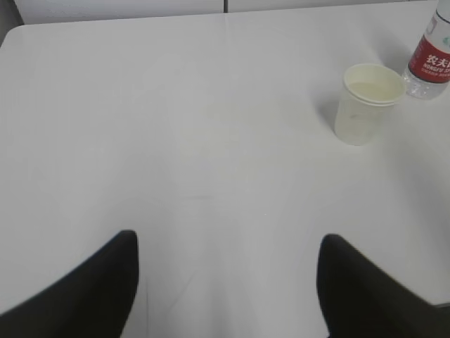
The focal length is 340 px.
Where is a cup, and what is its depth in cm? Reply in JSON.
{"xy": [365, 102], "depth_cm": 39.6}
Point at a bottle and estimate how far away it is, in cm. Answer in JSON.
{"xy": [430, 59], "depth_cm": 46.1}
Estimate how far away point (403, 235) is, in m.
0.373
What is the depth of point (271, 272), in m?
0.348
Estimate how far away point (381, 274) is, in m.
0.092
